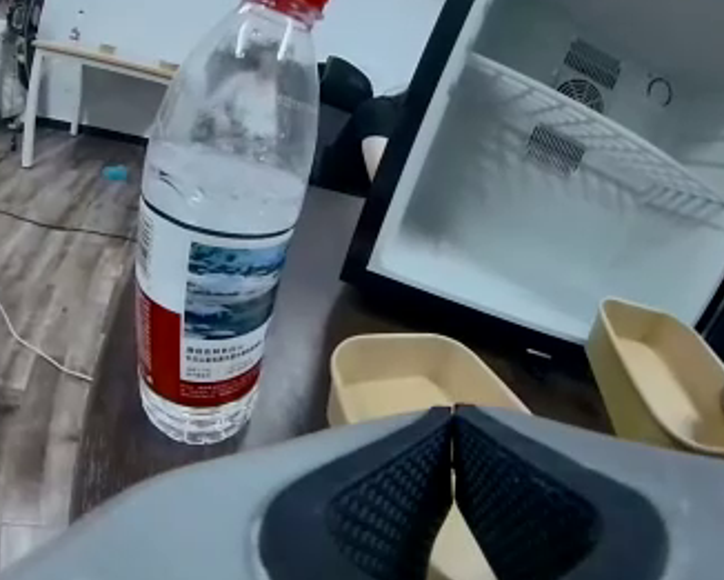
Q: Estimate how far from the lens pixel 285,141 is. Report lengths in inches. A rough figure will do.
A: 5 inches.
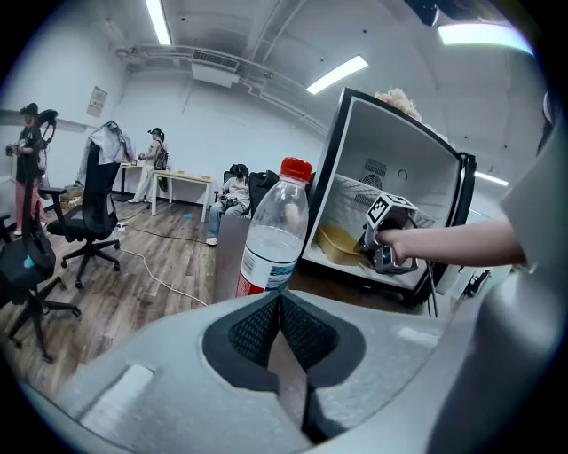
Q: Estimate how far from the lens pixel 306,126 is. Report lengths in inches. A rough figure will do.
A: 113 inches.
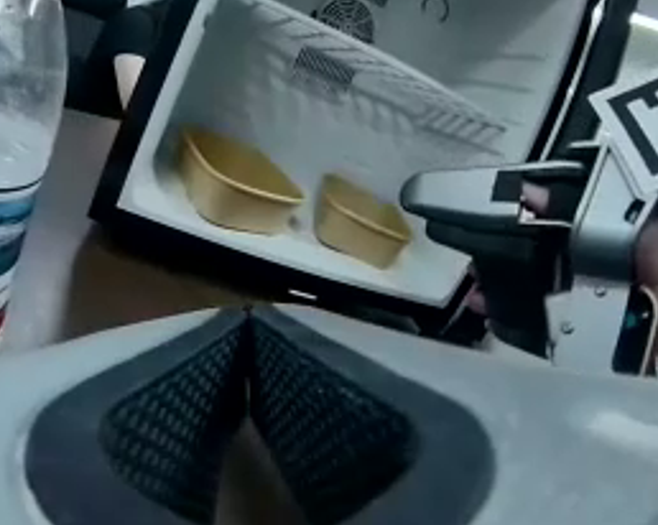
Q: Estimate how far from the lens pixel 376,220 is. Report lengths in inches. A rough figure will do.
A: 22 inches.
